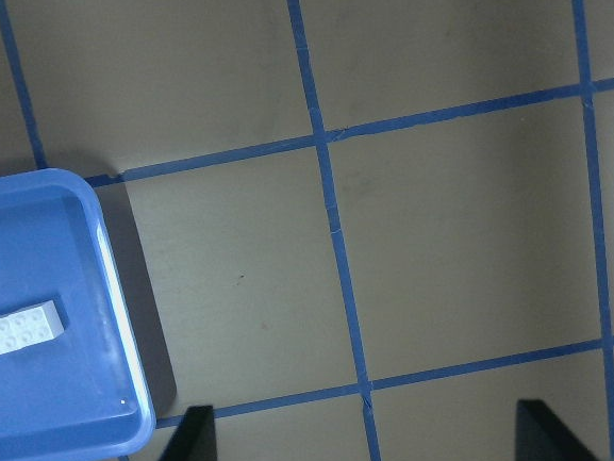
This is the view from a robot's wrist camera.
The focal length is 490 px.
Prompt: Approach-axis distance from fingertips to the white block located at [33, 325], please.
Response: about 272 millimeters

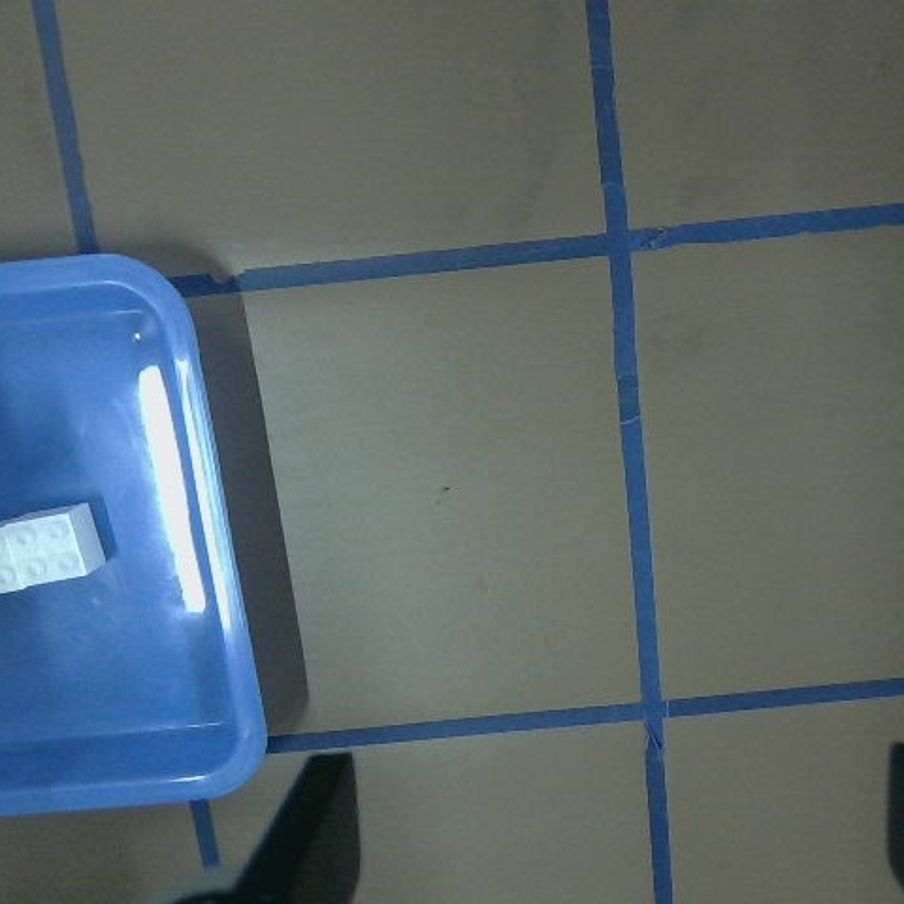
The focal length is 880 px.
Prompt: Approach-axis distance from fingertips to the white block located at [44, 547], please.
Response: about 252 millimeters

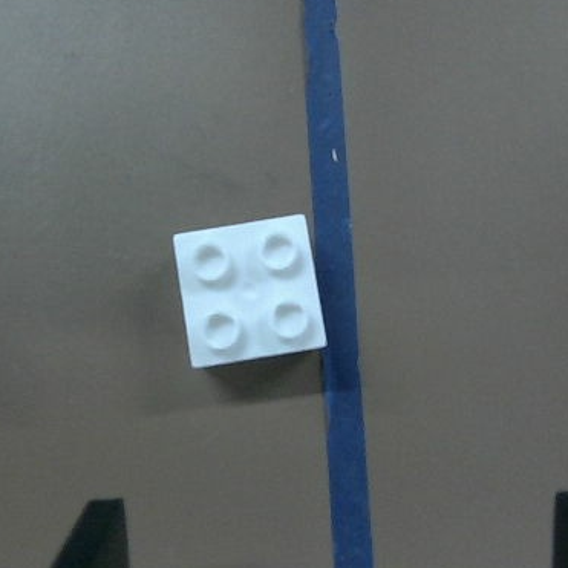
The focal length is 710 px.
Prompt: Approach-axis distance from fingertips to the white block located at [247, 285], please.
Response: about 10 millimeters

